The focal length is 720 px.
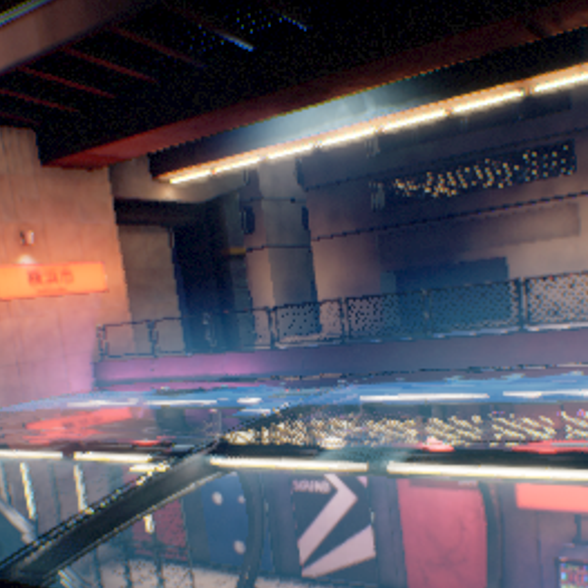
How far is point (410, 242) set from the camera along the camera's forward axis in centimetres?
4108

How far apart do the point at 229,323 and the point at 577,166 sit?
60.9 ft

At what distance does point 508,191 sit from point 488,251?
3192 mm

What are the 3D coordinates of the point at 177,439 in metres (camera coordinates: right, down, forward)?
(-3.82, 4.93, 23.35)

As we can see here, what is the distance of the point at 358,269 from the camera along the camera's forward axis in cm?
4272

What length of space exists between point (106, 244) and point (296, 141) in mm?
7791

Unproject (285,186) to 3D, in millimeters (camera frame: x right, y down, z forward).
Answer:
(-498, -6667, 48275)

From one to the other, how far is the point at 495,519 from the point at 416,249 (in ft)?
85.9

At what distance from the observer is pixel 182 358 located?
2299cm

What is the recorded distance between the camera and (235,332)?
3393 centimetres

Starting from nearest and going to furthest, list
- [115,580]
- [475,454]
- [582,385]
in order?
[475,454], [582,385], [115,580]

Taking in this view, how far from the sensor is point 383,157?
41443 millimetres

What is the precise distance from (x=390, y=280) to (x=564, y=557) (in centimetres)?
2837

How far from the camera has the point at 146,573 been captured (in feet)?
76.2

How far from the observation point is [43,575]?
630cm

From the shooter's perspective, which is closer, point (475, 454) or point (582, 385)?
point (475, 454)

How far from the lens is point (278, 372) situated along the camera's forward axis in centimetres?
2090

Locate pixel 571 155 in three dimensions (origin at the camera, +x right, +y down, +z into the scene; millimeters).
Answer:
(13967, -6678, 36777)

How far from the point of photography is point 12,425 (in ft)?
46.2

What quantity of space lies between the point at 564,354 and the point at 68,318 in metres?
16.4

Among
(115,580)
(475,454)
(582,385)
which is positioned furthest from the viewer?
(115,580)
